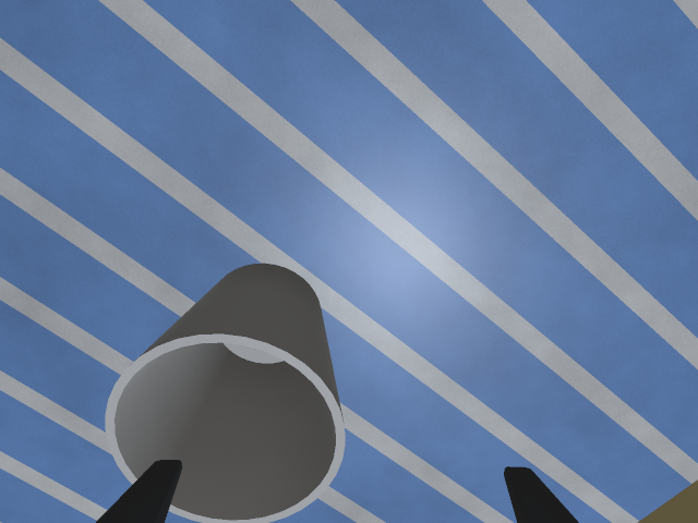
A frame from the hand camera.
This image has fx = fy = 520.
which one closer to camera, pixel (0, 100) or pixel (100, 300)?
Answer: pixel (0, 100)
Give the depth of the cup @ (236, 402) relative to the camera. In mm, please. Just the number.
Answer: 225
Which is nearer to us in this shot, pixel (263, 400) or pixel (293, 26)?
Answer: pixel (293, 26)
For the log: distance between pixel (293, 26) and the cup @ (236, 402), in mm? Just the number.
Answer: 157
